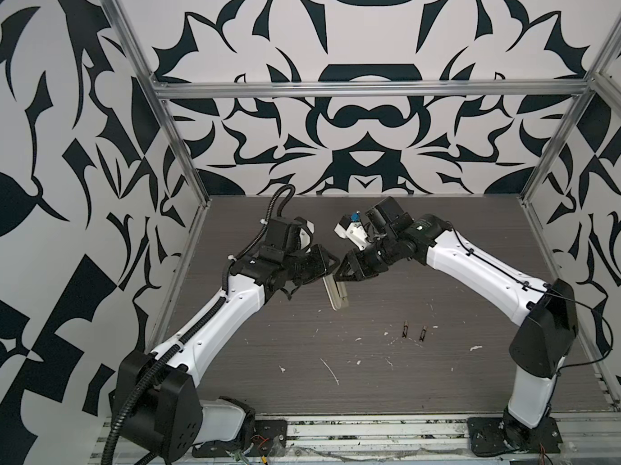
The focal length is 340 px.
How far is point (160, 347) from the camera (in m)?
0.44
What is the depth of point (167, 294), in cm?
104.3
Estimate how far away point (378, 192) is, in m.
1.26
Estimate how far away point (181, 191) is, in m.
1.14
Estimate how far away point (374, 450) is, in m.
0.74
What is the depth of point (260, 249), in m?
0.64
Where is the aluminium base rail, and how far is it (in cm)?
(392, 441), 75.0 cm
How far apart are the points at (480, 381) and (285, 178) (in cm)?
86.8
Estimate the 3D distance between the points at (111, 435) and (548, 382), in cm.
58.2
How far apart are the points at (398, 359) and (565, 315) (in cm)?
47.0
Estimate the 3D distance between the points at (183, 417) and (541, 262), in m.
1.03
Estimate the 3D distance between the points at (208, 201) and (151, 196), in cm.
28.4
